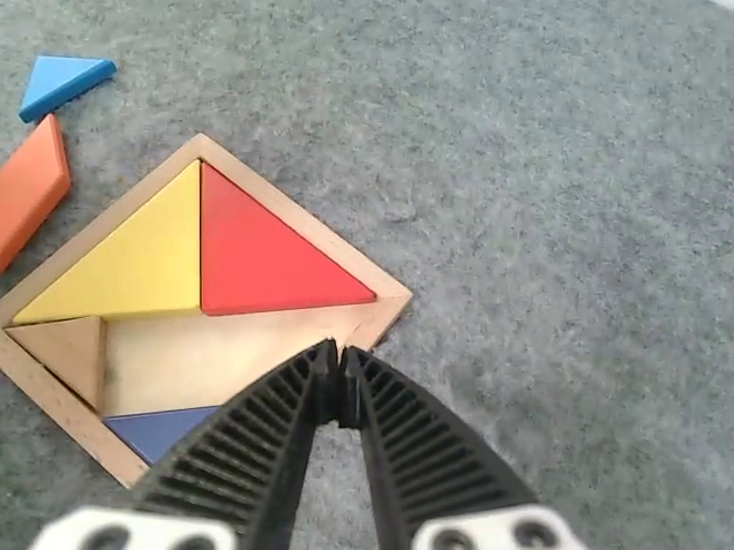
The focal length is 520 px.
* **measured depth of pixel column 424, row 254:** 9 inches
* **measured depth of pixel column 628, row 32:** 11 inches
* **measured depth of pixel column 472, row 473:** 3 inches
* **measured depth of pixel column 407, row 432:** 4 inches
